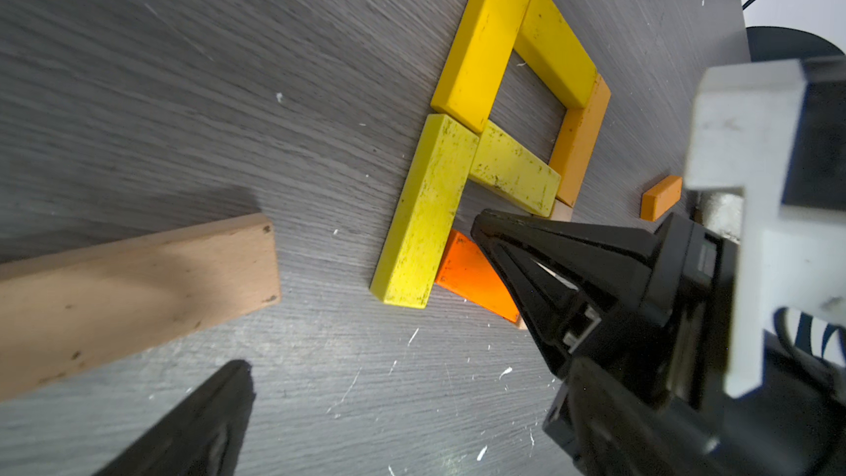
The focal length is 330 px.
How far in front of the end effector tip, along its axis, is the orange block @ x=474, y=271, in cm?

~8.7 cm

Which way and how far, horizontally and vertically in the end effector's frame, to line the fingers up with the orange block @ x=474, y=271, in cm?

right by 4.2 cm, down by 3.4 cm

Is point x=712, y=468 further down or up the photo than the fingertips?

down

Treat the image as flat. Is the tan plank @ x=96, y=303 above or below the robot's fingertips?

above

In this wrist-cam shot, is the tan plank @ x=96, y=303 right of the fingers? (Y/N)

N

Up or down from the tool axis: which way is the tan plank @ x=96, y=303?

up

